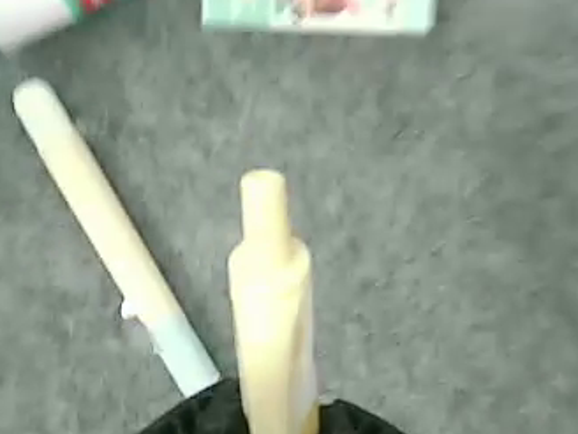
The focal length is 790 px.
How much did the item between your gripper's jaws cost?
I can't tell its price from the photo.
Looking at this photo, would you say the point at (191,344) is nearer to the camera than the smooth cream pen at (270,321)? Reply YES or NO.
NO.
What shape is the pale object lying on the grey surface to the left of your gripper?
Long, thin and rod-like
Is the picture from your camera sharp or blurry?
It's rather blurry, with soft edges and little fine detail.
